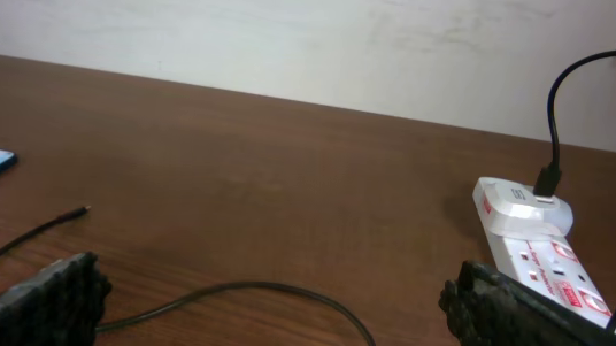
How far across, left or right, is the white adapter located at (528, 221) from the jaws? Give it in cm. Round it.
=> 22cm to the right
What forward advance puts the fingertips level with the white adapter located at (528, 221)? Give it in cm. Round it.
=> roughly 20cm
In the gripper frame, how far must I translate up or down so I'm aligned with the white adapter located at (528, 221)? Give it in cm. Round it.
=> 13cm down
